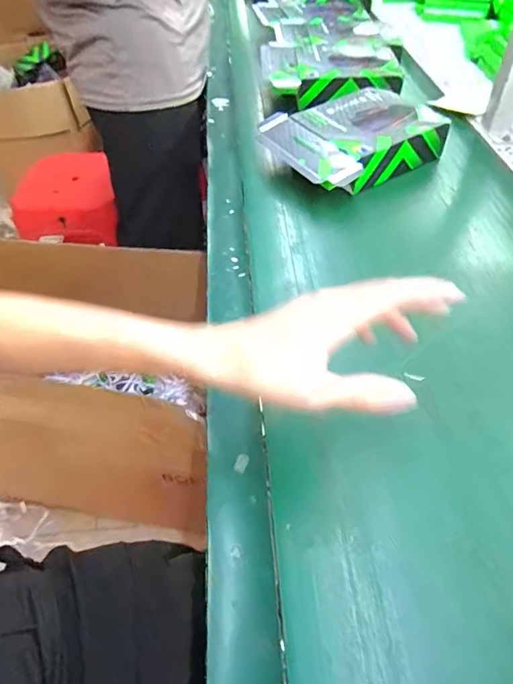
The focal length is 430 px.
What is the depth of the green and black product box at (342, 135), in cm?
65.2
